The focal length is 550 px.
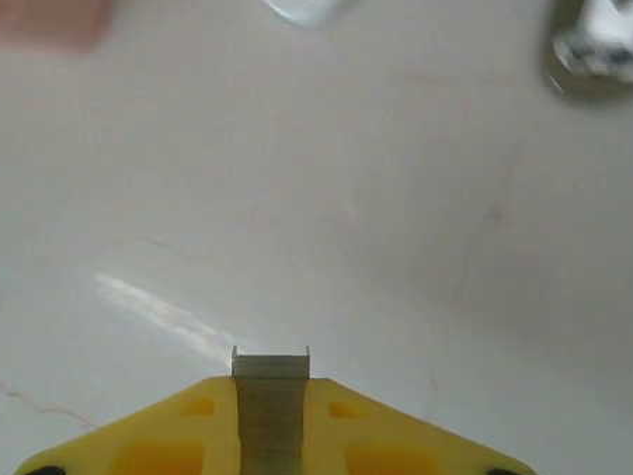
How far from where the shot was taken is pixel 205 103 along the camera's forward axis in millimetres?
161

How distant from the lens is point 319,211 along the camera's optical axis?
0.514ft

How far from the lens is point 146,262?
0.170m

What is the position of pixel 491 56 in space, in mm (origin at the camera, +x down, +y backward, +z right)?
(-46, -143, 45)

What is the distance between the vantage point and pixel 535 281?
146 mm

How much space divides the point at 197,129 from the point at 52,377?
9.9cm

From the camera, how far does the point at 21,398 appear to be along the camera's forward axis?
0.612ft

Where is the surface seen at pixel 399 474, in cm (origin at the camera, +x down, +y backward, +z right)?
(3.1, -7.5, 1.1)

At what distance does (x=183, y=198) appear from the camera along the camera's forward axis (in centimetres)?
16.6

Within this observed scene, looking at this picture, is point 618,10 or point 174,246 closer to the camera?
point 618,10

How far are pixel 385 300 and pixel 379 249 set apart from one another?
0.55 inches

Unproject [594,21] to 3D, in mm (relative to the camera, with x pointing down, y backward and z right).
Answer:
(-47, -124, 61)

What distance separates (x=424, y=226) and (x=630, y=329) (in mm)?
55

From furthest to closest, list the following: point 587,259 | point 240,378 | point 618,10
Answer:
point 587,259, point 618,10, point 240,378

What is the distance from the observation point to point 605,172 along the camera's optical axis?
140 mm

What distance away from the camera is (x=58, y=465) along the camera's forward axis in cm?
6.3

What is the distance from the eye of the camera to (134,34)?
0.537ft

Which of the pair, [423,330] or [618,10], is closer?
[618,10]

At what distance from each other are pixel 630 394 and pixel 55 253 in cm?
17.1

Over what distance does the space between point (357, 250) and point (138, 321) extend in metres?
0.074

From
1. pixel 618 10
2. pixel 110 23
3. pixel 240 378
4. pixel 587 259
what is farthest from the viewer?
pixel 110 23

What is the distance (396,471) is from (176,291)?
110 millimetres

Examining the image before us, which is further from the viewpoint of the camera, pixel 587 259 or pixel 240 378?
pixel 587 259
